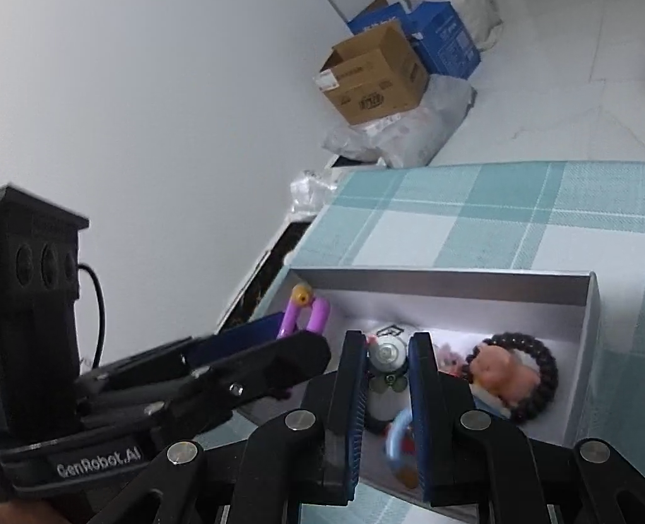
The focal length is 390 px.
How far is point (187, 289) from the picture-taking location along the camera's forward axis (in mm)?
1059

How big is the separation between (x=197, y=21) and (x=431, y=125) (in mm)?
745

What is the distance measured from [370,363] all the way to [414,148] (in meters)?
0.983

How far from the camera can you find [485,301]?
0.171 m

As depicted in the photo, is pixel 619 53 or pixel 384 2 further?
pixel 384 2

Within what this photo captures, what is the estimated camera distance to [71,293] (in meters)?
0.174

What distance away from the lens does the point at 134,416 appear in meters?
0.101

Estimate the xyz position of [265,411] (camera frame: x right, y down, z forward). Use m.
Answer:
(-0.035, 0.087, 0.214)

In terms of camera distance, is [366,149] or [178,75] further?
[366,149]

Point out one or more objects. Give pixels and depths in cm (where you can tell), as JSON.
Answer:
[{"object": "light blue ring", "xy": [399, 434]}, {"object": "small white bead charm", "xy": [386, 354], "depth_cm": 11.9}]

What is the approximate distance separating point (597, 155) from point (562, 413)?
797mm

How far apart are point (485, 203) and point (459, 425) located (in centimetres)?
22.1

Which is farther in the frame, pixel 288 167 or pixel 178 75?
pixel 288 167

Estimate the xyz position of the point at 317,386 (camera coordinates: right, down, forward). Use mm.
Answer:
(-2, 31, 95)

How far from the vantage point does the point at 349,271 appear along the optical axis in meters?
0.215

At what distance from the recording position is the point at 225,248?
3.633 feet

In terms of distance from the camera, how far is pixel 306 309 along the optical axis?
18.1cm

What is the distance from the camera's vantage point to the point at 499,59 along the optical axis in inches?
45.94
